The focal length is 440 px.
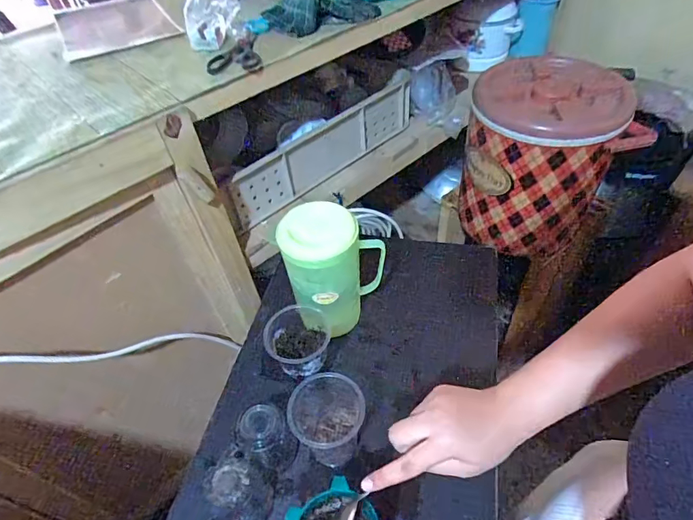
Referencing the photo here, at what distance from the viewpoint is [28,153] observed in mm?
572

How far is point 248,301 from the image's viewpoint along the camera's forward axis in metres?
0.933

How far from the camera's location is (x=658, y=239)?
881 millimetres

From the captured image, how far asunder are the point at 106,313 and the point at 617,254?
1.000m

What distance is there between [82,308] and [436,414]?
24.61 inches

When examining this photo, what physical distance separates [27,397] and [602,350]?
2.667 ft

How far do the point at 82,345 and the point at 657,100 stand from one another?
4.369 ft

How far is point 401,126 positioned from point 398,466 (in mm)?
888

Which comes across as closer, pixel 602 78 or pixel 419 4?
pixel 602 78

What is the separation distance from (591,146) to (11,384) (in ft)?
3.266

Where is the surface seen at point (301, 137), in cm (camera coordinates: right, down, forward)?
(-9.4, -25.9, 92.0)

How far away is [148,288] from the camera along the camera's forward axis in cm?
79.2

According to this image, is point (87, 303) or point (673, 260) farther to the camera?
point (87, 303)

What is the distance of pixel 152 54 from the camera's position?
75.3 centimetres

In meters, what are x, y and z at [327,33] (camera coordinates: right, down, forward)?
(-0.034, -0.407, 0.784)

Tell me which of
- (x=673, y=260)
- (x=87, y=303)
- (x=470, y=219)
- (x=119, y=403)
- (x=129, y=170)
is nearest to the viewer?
(x=673, y=260)

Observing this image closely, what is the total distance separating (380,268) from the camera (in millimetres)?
659

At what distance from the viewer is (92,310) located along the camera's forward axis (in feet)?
2.434

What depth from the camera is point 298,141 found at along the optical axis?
0.912 meters

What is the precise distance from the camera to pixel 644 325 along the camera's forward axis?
0.360 m

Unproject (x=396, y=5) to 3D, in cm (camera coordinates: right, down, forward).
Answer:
(9.9, -50.2, 86.2)

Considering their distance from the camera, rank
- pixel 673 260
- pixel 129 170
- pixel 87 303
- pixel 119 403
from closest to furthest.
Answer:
pixel 673 260 < pixel 129 170 < pixel 87 303 < pixel 119 403

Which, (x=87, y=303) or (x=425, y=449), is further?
(x=87, y=303)
